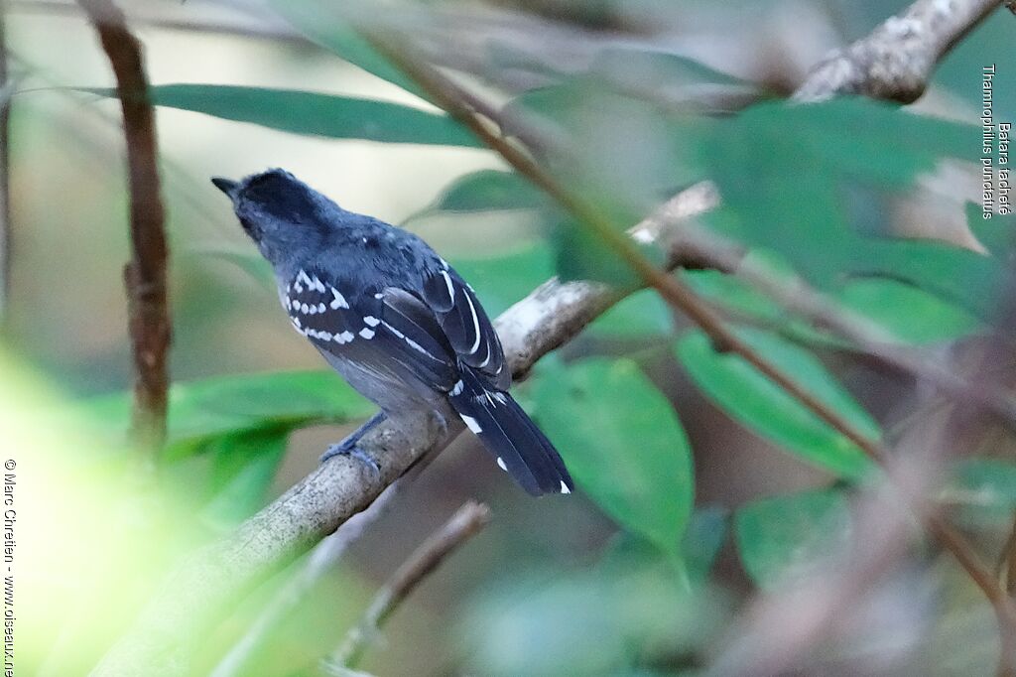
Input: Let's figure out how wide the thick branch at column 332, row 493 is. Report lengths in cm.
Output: Roughly 1.5 centimetres.
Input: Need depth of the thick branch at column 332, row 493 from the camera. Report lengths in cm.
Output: Depth: 39.7 centimetres.
